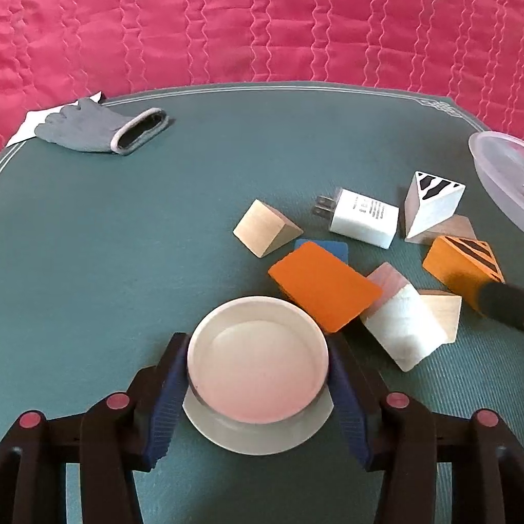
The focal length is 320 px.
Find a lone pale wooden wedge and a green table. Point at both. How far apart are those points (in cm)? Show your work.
Lone pale wooden wedge: at (266, 227), depth ≈ 19.6 cm
Green table: at (77, 280), depth ≈ 18.1 cm
Offset in the image plane ≈ 12.7 cm
Depth offset = 19.6 - 18.1 = 1.5 cm
Total distance = √(offset in the image plane² + depth offset²) = √(12.7² + 1.5²) = 12.8 cm
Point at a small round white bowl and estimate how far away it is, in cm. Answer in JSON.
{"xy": [259, 359], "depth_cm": 10.8}
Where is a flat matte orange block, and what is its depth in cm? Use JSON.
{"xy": [321, 292], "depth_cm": 14.4}
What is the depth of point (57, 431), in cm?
6.3
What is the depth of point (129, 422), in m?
0.070
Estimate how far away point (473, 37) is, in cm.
40.7
